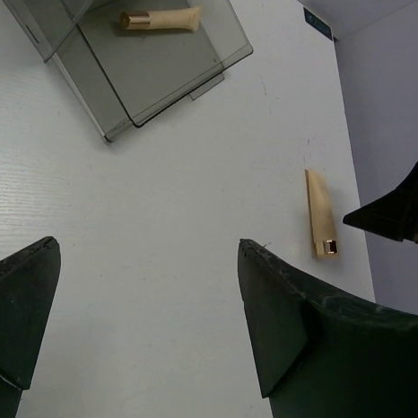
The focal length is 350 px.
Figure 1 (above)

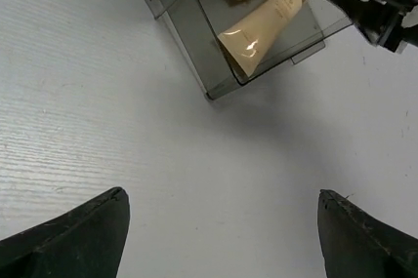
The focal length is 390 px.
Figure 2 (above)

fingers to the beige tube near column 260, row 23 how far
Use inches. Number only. 12.2
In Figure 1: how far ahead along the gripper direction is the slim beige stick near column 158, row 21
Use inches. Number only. 12.8
